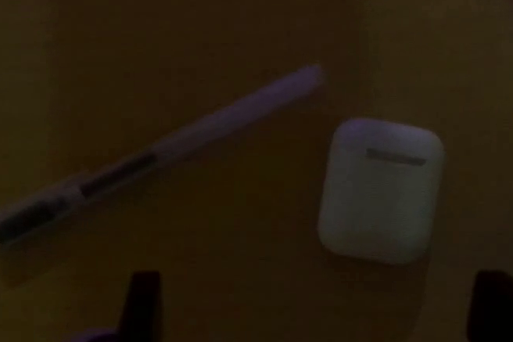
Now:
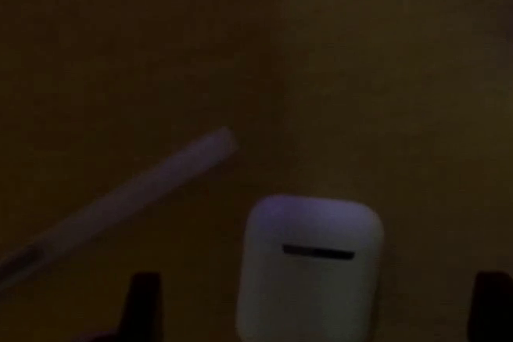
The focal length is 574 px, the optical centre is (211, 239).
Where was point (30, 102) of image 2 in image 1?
[157, 35]
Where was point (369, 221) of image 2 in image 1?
[434, 141]
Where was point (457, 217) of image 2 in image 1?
[495, 155]
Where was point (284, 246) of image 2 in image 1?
[367, 150]
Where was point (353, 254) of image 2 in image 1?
[424, 161]
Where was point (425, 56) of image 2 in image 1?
[469, 26]
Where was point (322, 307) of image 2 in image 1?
[396, 207]
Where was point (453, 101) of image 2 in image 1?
[490, 61]
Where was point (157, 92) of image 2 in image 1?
[261, 36]
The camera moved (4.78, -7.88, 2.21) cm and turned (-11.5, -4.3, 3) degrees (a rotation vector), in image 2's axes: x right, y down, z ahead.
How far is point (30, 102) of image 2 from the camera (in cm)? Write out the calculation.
Match in image 1: (157, 35)
Lens distortion: small
Corrected for the turn = (157, 35) rotated by (11.5, 4.3, -3) degrees = (182, -103)
Parallax in y = -103 - 102 = -205 px
Pixels from centre = -103 - 239 = -342 px
Depth = (focal length × move down - pixels from centre × move ahead) / parallax = (574 × (-7.88) - (-342) × 2.21) / (-205) = (-4523.12 - (-755.82)) / (-205) = -3767.3 / (-205) = 18.4 cm
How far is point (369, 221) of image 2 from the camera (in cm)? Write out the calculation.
Match in image 1: (434, 141)
Lens distortion: small
Corrected for the turn = (434, 141) rotated by (11.5, 4.3, -3) degrees = (492, -3)
Parallax in y = -3 - 221 = -224 px
Pixels from centre = -3 - 239 = -242 px
Depth = (focal length × move down - pixels from centre × move ahead) / parallax = (574 × (-7.88) - (-242) × 2.21) / (-224) = (-4523.12 - (-534.82)) / (-224) = -3988.3 / (-224) = 17.8 cm
